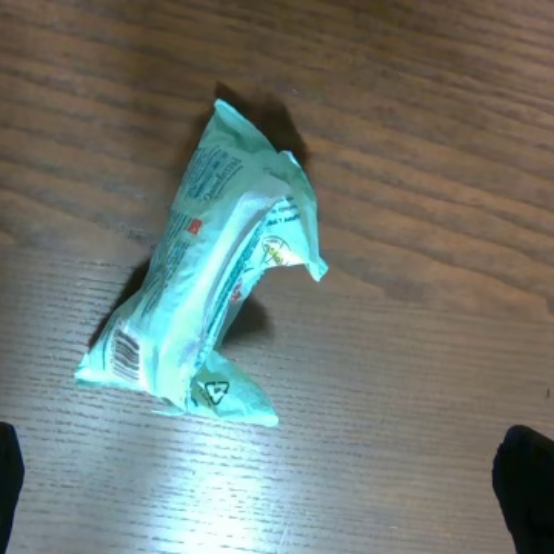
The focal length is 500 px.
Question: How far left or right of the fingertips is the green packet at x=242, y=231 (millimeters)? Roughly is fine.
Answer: Left: 4 millimeters.

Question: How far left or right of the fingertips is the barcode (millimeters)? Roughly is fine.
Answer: Left: 48 millimeters.

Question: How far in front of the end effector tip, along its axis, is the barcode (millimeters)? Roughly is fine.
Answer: 81 millimeters.

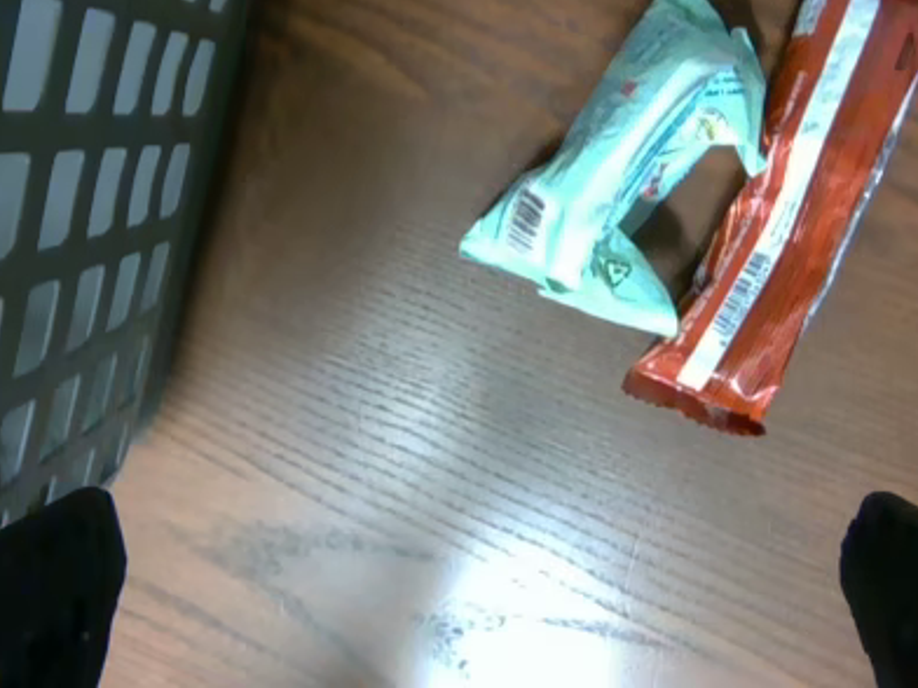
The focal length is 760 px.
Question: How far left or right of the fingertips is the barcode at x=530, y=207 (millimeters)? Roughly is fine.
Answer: Right: 18 millimeters.

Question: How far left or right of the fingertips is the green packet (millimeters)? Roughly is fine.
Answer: Right: 63 millimeters.

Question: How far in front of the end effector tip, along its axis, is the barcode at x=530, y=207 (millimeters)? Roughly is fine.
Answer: 172 millimeters.

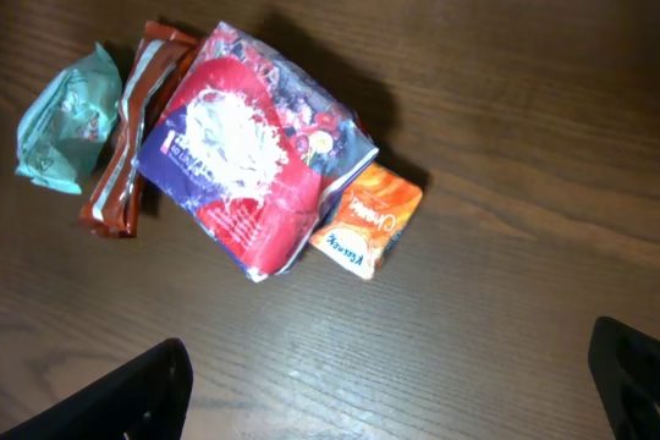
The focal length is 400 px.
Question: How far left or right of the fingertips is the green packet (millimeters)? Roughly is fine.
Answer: Left: 240 millimeters.

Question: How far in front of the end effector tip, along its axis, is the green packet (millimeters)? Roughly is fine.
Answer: 232 millimeters.

